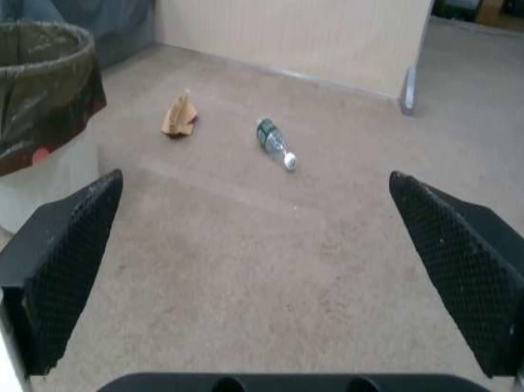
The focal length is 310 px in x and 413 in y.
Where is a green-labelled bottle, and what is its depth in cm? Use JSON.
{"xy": [275, 142], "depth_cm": 84.2}
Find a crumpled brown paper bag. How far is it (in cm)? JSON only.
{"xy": [179, 116], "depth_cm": 95.3}
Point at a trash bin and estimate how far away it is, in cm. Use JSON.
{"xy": [20, 114], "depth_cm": 46.0}
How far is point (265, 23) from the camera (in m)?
1.391
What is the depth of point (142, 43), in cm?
149.7
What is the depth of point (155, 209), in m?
0.617
